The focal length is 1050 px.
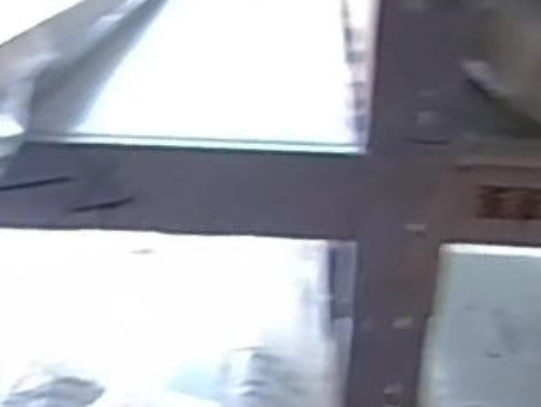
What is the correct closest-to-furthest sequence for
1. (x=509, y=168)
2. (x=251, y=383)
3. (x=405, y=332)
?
(x=509, y=168), (x=405, y=332), (x=251, y=383)

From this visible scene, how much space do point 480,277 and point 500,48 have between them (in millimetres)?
304

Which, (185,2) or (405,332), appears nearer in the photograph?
(405,332)

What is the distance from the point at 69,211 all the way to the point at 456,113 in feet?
0.668

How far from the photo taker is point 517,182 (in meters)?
0.534

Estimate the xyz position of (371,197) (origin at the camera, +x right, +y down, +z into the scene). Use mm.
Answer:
(52, -3, 539)

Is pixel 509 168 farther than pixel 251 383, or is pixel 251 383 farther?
pixel 251 383

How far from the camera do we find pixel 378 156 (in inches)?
20.59

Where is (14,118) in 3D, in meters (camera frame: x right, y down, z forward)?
(-0.117, -0.039, 0.494)

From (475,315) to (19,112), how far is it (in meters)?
0.417

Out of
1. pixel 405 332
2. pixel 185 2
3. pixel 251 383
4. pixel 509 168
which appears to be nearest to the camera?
pixel 509 168

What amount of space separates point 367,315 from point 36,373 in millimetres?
324

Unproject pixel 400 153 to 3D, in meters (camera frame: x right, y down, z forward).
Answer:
(0.065, -0.025, 0.524)

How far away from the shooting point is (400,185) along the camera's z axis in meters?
0.536

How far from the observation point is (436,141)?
1.746ft

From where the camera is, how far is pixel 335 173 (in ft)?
1.742

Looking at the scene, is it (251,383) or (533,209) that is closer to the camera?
(533,209)

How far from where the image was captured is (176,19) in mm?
1016

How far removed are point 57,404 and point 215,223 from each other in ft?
0.941

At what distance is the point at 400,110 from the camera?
0.525 metres

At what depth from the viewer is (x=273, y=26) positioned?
975 millimetres

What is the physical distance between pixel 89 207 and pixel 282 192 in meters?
0.096

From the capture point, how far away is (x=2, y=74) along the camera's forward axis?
524 mm
